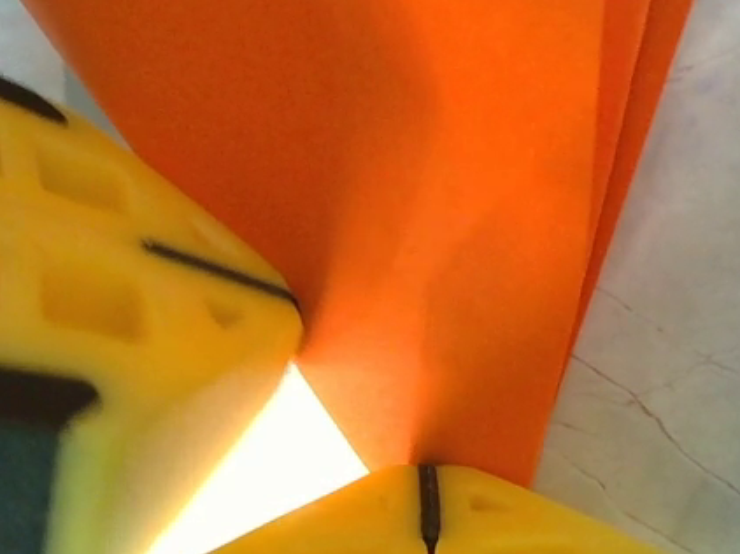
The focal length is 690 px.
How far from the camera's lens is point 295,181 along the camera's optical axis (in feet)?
0.260

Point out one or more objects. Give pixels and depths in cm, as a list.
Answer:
- orange sheet (397,137): 6.9 cm

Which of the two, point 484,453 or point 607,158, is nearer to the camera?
point 607,158

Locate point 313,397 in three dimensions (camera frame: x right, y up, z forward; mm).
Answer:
(-8, -17, 99)

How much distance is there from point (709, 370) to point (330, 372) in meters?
0.047

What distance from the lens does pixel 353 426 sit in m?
0.095

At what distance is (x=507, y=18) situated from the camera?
0.192ft

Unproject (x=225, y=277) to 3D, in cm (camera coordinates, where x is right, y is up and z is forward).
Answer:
(-1.6, 0.0, 7.9)

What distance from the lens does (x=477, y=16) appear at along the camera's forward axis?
6.0 cm

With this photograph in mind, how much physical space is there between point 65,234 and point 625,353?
0.183 feet

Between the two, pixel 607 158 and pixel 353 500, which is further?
pixel 353 500

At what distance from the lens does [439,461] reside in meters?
0.090

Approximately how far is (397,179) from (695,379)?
36 millimetres

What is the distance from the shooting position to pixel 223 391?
0.071 metres

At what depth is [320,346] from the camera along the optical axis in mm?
90

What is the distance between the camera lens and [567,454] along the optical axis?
80mm
